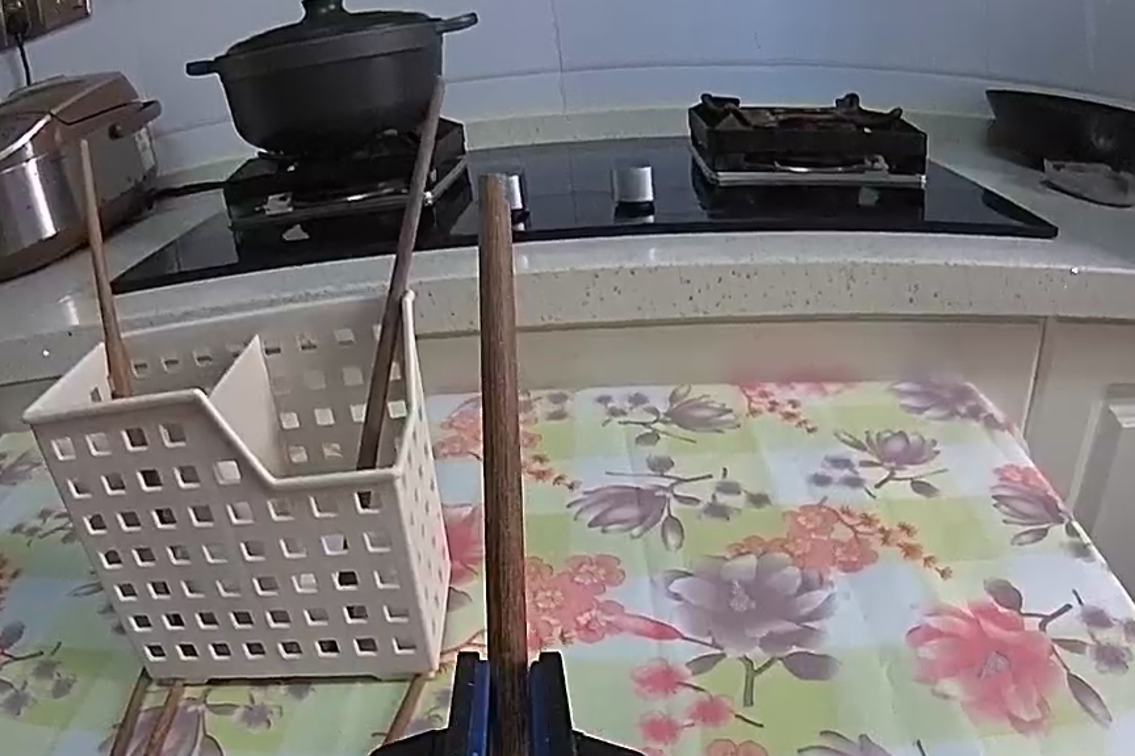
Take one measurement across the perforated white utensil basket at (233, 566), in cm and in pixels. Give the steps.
Physical size ≈ 16.0 cm
Opposite edges: (213, 323), (264, 678)
Size in pixels = sqrt((264 - 213)^2 + (678 - 323)^2) = 359 px
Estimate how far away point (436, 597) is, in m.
0.36
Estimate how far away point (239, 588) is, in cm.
31.8
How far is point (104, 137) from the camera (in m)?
0.84
